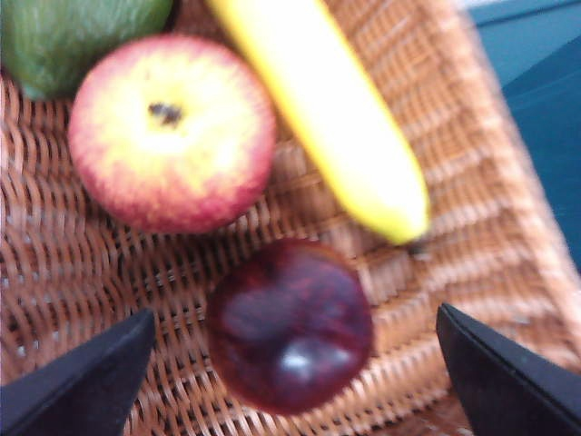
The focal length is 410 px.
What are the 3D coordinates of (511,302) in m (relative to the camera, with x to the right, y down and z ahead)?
(0.083, 0.033, 0.161)

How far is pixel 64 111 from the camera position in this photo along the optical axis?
0.18 meters

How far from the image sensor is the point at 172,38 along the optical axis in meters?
0.14

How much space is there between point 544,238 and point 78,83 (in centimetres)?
18.2

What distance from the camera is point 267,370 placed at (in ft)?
0.41

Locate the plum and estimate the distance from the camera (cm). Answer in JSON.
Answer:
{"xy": [291, 323], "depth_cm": 12.7}

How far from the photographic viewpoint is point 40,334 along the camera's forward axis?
13.6cm

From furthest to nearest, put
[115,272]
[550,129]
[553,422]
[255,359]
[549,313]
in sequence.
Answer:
[550,129] → [115,272] → [549,313] → [255,359] → [553,422]

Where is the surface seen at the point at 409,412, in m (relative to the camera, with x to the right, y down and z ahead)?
(0.050, 0.087, 0.186)

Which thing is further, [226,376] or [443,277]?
[443,277]

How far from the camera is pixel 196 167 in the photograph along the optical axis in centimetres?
12.8

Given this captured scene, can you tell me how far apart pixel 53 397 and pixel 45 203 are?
98mm

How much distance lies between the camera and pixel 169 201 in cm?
13.0

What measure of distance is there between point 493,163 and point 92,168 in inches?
5.51

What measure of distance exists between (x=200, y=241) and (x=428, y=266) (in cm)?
10.5

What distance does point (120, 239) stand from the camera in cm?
18.2

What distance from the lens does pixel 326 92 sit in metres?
0.16

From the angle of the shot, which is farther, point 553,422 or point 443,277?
point 443,277
